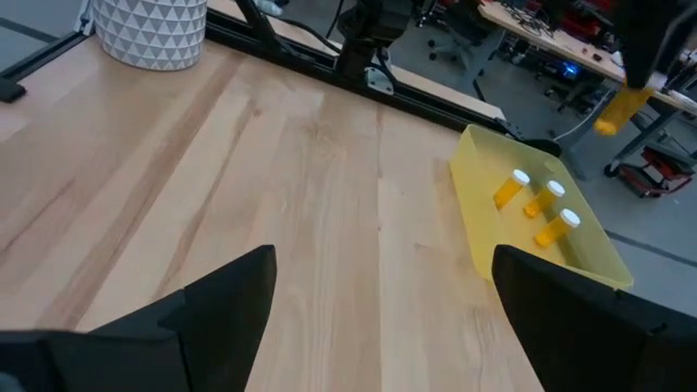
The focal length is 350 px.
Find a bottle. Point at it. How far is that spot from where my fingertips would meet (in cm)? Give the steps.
Where the fingertips would meet: at (384, 258), depth ≈ 10.9 cm
Bottle: at (552, 191), depth ≈ 52.0 cm
Ahead = object depth - fingertip depth = 52.0 - 10.9 = 41.1 cm
Right of the fingertips ≈ 28.9 cm
Down from the fingertips ≈ -2.9 cm
Straight-line distance = √(ahead² + right² + down²) = √(41.1² + 28.9² + (-2.9)²) = 50.3 cm
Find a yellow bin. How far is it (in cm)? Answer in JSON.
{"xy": [490, 154], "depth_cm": 57.7}
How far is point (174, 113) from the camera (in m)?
0.42
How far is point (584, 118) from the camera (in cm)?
379.2
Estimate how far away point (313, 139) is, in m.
0.49
